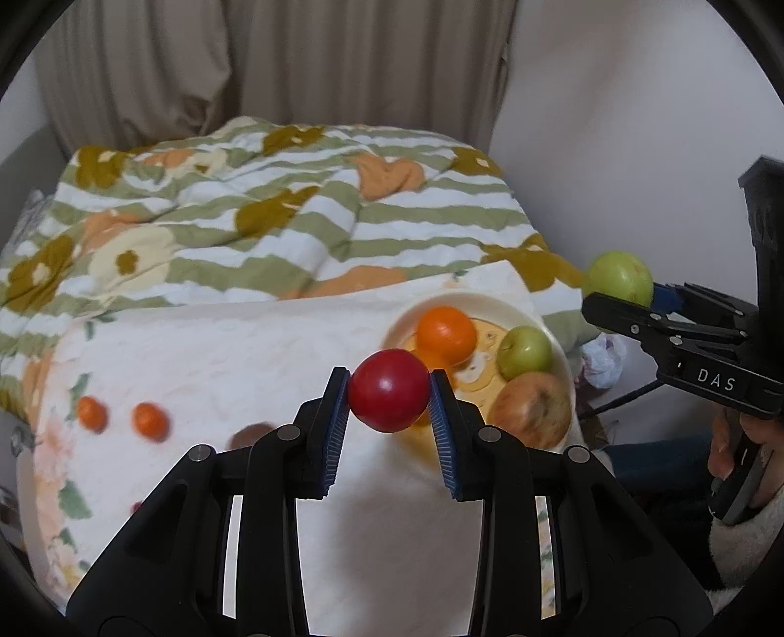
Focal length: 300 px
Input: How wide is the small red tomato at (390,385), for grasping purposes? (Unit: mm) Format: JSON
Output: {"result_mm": 30}
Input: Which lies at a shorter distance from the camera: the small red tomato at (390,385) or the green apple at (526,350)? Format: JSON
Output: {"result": "small red tomato"}
